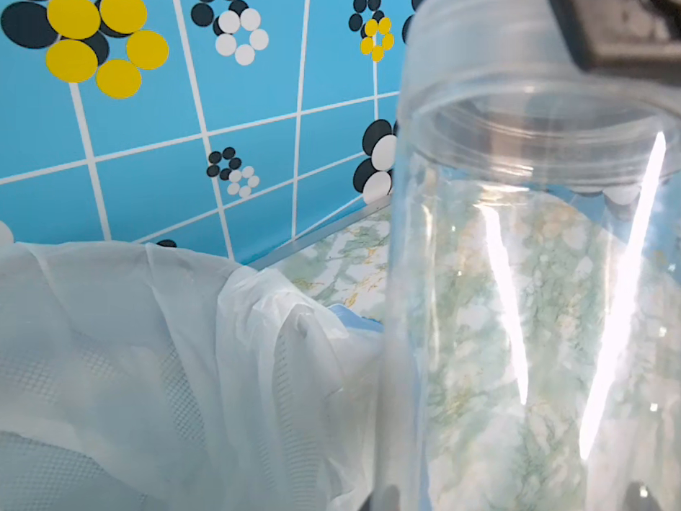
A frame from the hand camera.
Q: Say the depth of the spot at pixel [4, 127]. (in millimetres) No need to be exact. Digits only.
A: 486
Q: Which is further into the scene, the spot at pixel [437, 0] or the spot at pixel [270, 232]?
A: spot at pixel [270, 232]
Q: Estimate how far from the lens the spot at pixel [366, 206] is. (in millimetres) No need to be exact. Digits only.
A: 800
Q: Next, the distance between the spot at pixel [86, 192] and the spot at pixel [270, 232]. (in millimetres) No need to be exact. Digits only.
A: 216
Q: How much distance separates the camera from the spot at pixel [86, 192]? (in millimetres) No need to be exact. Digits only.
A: 549
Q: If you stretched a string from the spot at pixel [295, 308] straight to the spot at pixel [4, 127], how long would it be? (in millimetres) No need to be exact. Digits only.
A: 348
